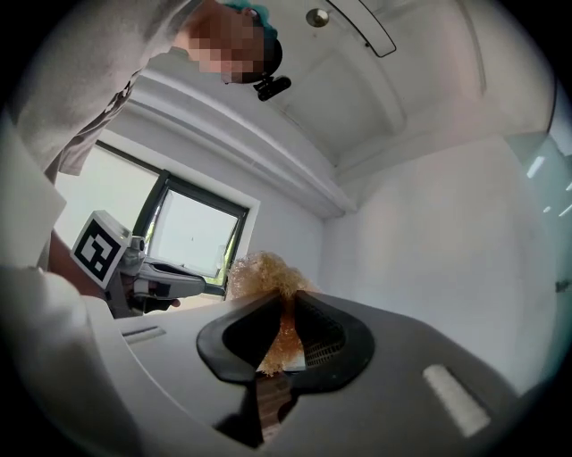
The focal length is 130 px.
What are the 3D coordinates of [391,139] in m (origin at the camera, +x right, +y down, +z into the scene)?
(1.354, -1.119, 1.331)

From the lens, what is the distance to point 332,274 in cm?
145.9

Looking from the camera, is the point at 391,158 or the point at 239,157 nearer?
the point at 239,157

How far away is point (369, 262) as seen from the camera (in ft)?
3.824

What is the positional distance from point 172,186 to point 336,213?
5.757 feet

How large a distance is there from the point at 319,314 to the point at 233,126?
1.113 m

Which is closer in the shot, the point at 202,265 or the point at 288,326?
the point at 288,326

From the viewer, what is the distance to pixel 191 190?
3.532ft

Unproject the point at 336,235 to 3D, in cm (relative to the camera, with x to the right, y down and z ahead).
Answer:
(60.5, 12.5, 160.5)

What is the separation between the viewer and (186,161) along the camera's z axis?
84.7 cm

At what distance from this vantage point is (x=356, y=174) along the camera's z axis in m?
1.661

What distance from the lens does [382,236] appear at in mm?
1141

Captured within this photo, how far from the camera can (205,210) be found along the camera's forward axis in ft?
4.134

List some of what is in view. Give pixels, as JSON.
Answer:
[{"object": "bright window", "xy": [192, 233]}]

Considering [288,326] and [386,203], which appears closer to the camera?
[288,326]

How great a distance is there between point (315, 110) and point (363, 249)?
1.792m

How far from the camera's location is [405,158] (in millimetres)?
1135

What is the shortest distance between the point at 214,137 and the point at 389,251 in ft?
5.724
